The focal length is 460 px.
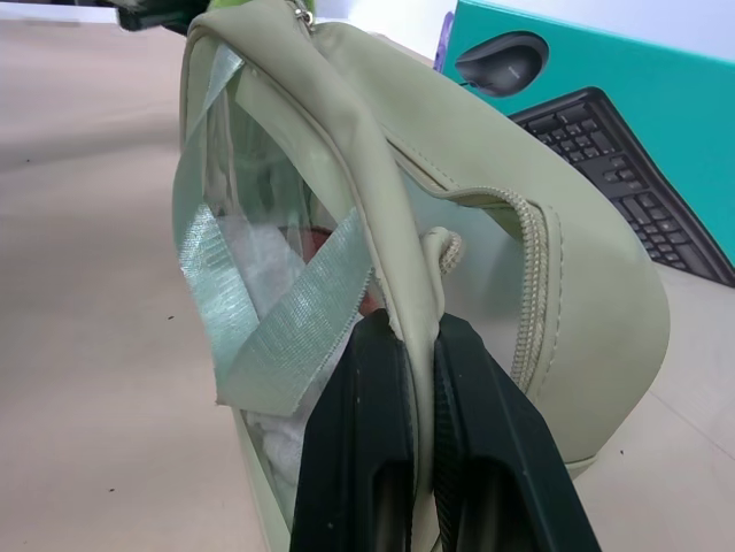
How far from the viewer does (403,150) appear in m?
0.123

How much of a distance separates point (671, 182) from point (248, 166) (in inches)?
13.21

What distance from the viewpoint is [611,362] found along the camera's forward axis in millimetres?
92

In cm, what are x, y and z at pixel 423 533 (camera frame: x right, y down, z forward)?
(1.0, 4.1, 7.2)

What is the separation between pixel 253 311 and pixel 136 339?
9.4 centimetres

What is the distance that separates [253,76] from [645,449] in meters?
0.262

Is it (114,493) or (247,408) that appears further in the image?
(114,493)

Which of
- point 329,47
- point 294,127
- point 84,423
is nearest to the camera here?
point 294,127

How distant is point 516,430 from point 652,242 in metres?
0.394

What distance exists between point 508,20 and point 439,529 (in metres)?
0.370

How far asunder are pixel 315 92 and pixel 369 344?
7.0 cm

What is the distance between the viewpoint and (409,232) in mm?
85

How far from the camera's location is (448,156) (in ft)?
0.381

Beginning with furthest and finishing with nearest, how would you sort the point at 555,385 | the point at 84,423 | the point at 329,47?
the point at 84,423 → the point at 329,47 → the point at 555,385

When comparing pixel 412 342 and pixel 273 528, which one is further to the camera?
pixel 273 528

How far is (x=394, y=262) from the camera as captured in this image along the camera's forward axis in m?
0.083

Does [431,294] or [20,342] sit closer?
[431,294]

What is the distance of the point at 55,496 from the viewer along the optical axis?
0.578 feet

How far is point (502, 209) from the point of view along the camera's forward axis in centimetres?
9.6

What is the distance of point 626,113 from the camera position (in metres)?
0.342

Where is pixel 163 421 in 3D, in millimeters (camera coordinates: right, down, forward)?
(-91, 68, 207)

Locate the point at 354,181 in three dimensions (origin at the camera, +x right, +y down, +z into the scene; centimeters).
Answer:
(-0.2, -2.0, 9.7)

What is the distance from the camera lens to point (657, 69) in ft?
1.060
